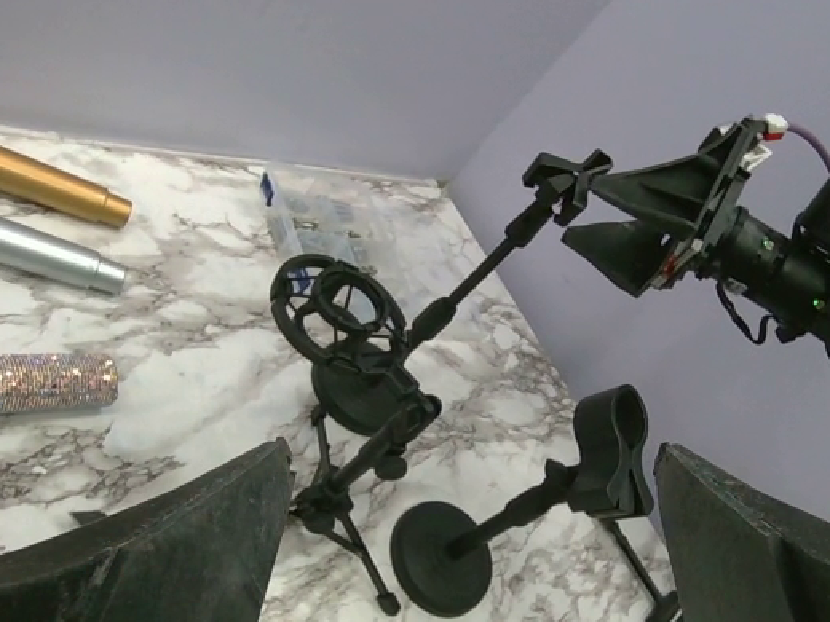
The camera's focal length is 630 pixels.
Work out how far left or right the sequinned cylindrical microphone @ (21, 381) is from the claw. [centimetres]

left 30.6

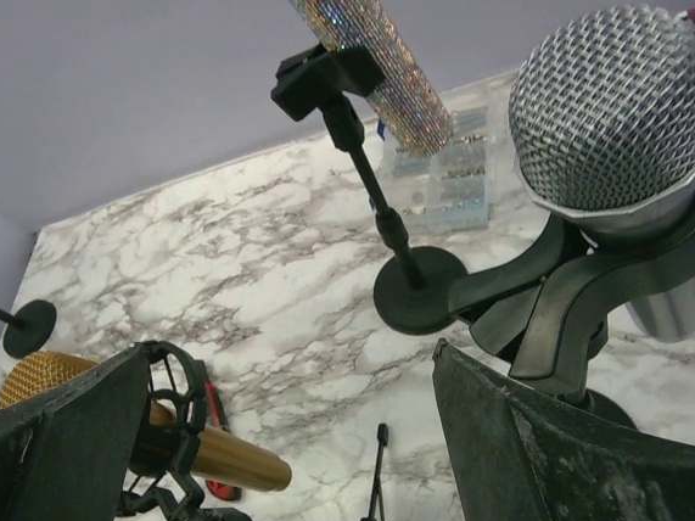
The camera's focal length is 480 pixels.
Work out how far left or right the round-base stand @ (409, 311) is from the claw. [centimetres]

right 12.0

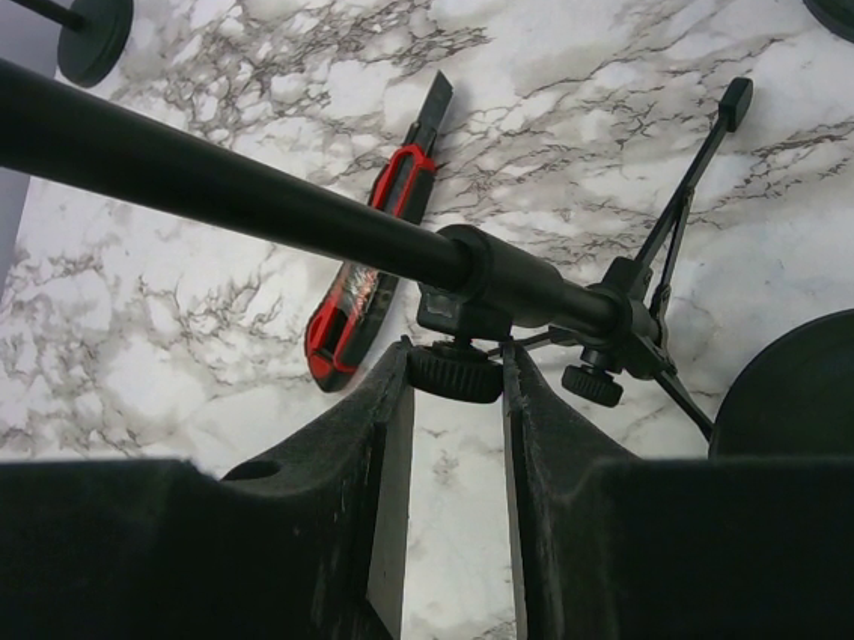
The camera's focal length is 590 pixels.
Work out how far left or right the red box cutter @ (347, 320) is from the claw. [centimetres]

left 7.0

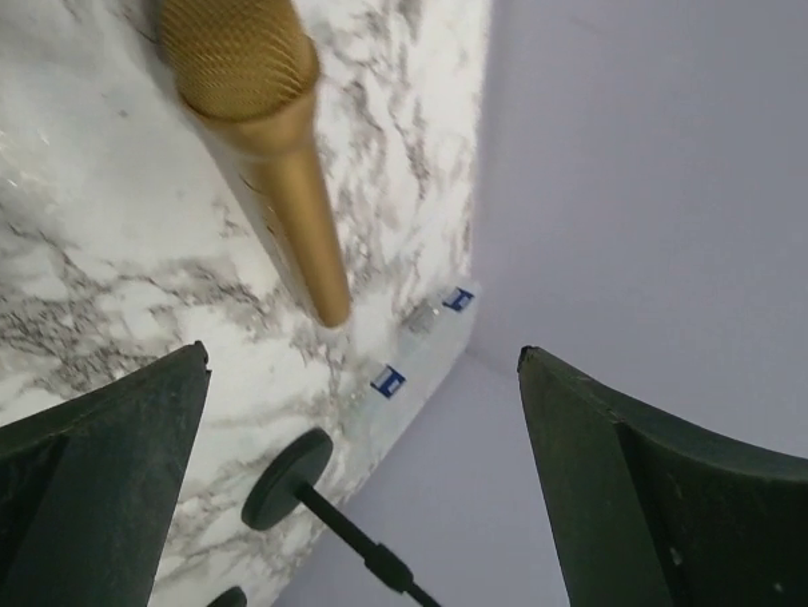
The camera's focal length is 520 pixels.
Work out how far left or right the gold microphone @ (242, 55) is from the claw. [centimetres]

left 3.5

